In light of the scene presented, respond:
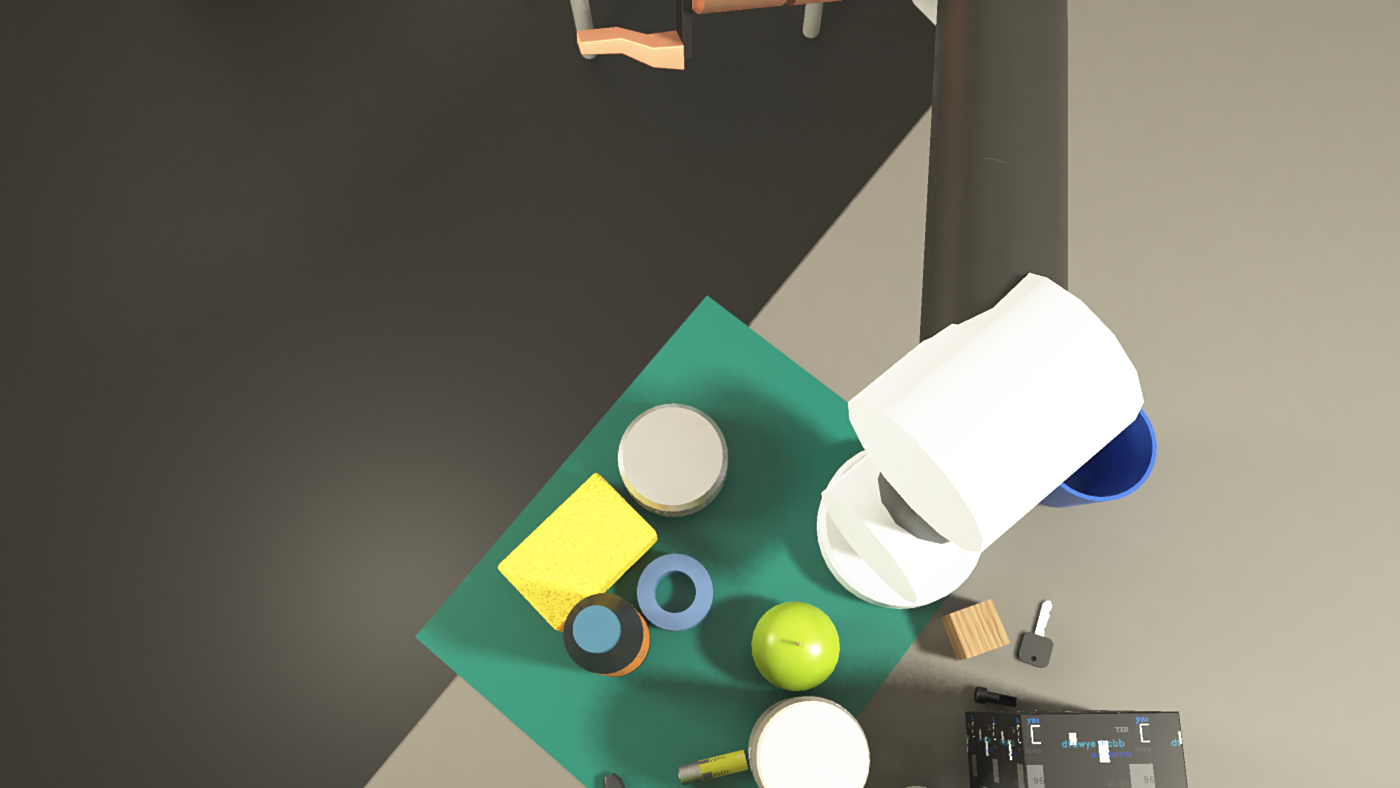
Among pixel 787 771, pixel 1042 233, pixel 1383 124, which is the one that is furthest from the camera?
pixel 1383 124

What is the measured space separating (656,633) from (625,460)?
0.135 meters

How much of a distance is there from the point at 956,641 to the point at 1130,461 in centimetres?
18.4

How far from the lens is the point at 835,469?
913mm

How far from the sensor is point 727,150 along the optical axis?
1.906 metres

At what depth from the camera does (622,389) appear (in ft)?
5.910

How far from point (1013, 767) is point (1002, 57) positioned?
431 millimetres

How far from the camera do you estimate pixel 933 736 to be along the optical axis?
859 millimetres

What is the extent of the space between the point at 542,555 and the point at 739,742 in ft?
0.668

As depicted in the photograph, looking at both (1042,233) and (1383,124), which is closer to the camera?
(1042,233)

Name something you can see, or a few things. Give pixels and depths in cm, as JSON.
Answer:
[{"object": "bottle", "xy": [606, 635], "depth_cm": 73.9}, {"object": "cube", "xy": [975, 630], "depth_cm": 84.6}]

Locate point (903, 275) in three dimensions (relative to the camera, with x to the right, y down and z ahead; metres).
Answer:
(0.169, -0.099, 0.955)

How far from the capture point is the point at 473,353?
1821 millimetres

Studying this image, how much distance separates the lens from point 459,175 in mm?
1902

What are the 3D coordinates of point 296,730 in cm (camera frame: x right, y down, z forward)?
(-58.9, 49.1, 167.5)

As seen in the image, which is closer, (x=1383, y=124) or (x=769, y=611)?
(x=769, y=611)

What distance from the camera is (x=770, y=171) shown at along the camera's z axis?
1894mm

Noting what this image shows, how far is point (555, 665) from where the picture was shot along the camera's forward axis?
0.877 m
